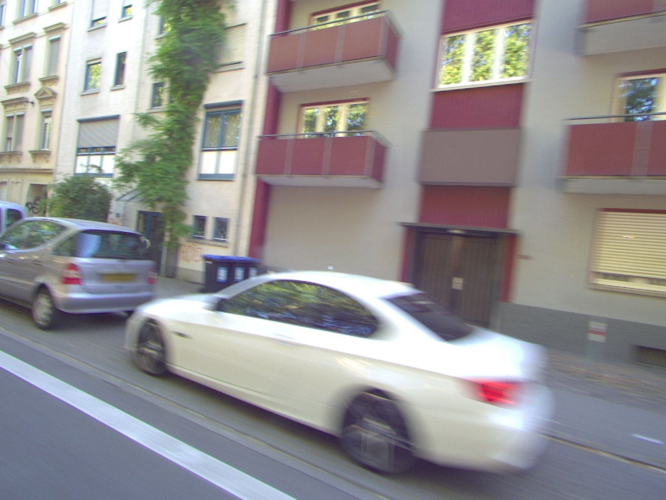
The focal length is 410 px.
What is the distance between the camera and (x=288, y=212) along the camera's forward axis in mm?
12569

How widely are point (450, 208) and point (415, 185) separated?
1050 mm

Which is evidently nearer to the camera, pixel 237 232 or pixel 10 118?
pixel 237 232

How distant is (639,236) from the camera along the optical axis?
855cm

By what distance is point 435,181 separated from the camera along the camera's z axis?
11.9 metres

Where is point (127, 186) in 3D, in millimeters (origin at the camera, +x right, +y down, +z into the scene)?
(-7920, -2363, 15556)

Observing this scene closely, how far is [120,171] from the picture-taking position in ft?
52.5

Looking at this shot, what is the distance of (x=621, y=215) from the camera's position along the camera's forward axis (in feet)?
28.5

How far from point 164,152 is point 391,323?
12.3 m

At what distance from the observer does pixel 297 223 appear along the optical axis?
41.0ft

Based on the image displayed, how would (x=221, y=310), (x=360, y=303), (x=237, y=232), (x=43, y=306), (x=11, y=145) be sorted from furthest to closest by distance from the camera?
(x=11, y=145), (x=237, y=232), (x=43, y=306), (x=221, y=310), (x=360, y=303)

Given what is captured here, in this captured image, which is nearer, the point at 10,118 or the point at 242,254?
the point at 242,254

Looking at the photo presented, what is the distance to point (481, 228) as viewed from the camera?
9340 mm

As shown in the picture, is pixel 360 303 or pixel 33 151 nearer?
pixel 360 303

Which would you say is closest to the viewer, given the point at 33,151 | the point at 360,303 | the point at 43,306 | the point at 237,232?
the point at 360,303

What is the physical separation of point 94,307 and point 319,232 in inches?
282

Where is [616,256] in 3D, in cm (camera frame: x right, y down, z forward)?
(579, 13, 869)

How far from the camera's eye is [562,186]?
29.4ft

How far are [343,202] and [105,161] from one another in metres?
11.0

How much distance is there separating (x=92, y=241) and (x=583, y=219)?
30.5 feet

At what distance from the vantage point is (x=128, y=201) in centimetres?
1447

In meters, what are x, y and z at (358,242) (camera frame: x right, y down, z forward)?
(0.69, -0.20, 11.37)

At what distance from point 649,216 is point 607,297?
5.69 feet
